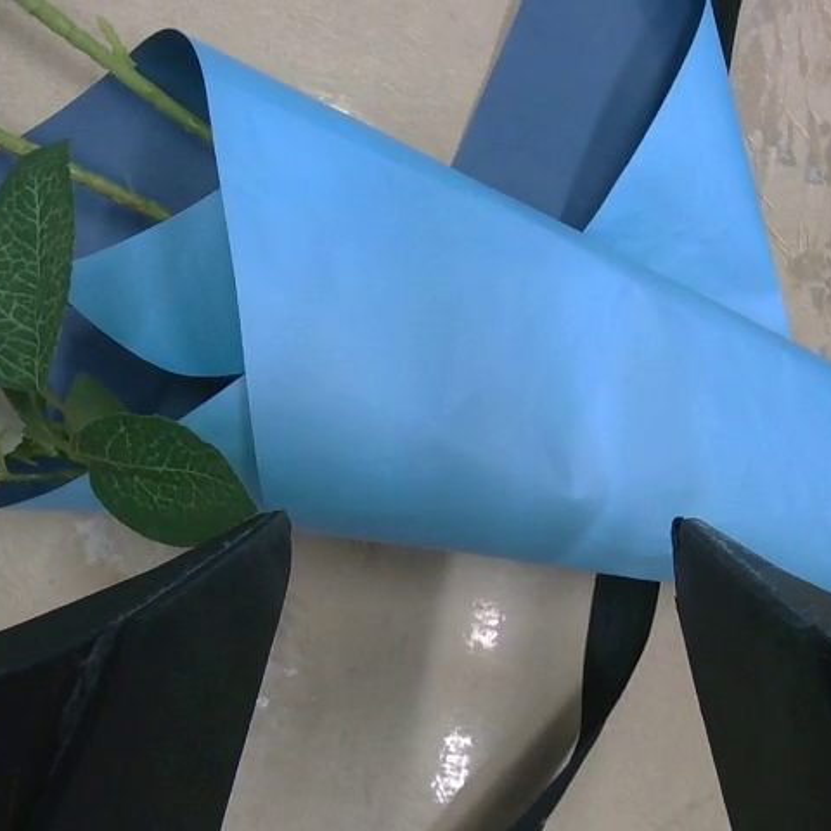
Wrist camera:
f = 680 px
Would moving the gripper left in the camera's view bring it closer to the broad leaf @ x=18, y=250?
yes
Which side of the broad leaf would you tap to send it away from the middle of the picture, right or left?
right
